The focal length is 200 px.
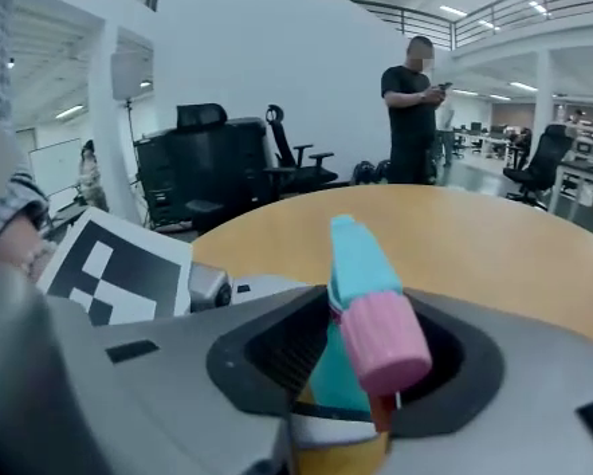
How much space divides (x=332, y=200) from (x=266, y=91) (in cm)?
234.8

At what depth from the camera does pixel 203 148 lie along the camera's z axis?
1254 mm

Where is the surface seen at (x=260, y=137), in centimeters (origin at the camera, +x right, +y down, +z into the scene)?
(-40.2, -99.3, 194.4)

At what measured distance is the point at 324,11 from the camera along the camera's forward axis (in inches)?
65.77

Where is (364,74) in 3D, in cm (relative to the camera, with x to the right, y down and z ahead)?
(84.4, -227.1, 213.7)

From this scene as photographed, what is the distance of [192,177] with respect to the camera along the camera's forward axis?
1313 mm

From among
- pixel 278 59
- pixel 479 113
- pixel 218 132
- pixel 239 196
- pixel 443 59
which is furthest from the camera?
pixel 479 113

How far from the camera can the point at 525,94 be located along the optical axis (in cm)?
204.9

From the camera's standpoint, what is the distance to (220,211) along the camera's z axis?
0.926 meters

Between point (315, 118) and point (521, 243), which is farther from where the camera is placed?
point (315, 118)

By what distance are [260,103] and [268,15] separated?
121.5 centimetres

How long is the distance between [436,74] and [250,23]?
4.159 m

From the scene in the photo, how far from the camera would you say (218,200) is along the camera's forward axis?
1.477 metres

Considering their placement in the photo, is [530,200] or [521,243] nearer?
[521,243]

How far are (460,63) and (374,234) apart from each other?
17.990 feet

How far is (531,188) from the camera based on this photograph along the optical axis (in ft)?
4.292

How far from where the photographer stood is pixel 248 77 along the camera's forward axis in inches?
81.40

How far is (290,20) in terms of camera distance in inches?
68.23

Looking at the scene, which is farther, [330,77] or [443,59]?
[443,59]

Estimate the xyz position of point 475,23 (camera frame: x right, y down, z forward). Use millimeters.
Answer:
(3612, -4552, 1647)

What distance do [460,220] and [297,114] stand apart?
252.7 cm

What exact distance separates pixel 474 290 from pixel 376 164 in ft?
9.749

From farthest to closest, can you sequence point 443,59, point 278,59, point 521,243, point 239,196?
point 443,59 > point 278,59 > point 239,196 > point 521,243
